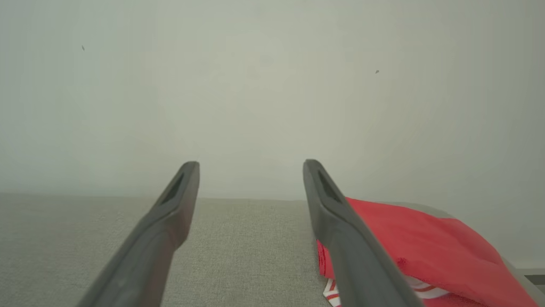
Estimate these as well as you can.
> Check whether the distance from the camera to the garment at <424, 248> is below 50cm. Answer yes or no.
yes
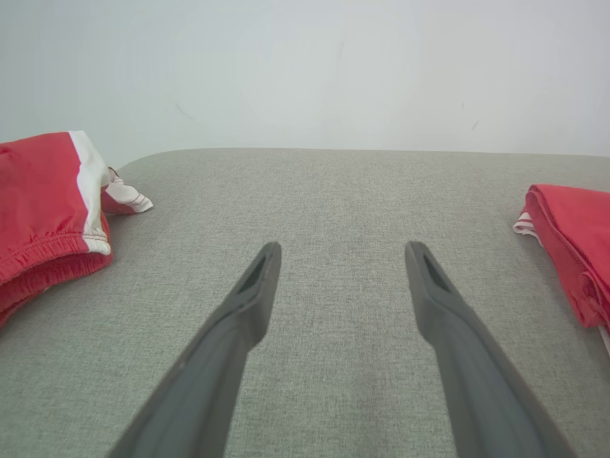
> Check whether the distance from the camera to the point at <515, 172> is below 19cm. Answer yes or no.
no
